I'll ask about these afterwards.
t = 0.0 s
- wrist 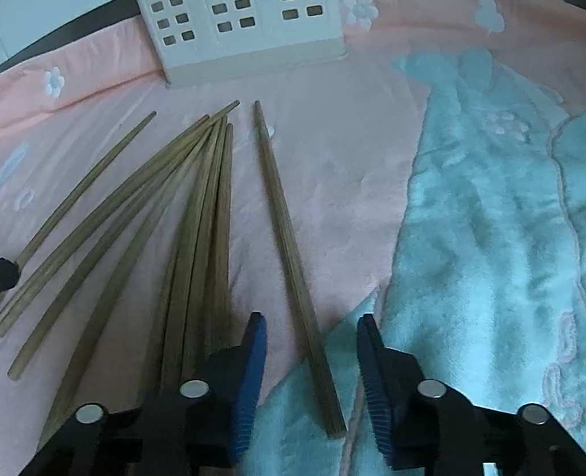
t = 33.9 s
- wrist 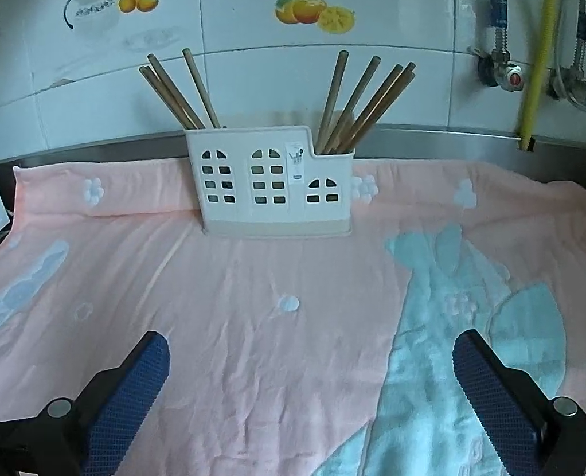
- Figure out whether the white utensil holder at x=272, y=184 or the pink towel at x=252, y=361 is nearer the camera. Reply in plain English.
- It's the pink towel.
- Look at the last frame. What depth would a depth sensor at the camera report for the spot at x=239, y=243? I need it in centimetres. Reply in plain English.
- 43.4 centimeters or so.
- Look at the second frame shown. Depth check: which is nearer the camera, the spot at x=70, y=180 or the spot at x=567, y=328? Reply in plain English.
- The spot at x=567, y=328 is the nearer one.
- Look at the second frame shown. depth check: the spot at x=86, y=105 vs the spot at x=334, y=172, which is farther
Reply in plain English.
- That's the spot at x=86, y=105.
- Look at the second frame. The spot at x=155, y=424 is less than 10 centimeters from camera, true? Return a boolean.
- False
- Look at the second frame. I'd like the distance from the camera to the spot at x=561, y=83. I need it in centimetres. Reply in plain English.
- Its depth is about 34.7 centimeters.
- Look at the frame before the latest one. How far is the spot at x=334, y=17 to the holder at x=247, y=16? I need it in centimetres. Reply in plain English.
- Roughly 7.9 centimeters.
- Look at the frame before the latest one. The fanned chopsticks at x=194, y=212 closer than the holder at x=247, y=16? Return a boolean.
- True
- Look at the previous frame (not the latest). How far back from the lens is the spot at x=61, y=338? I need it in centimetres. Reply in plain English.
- 15.3 centimeters from the camera.
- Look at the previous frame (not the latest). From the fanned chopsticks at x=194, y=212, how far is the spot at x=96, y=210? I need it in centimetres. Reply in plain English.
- They're about 8.7 centimeters apart.
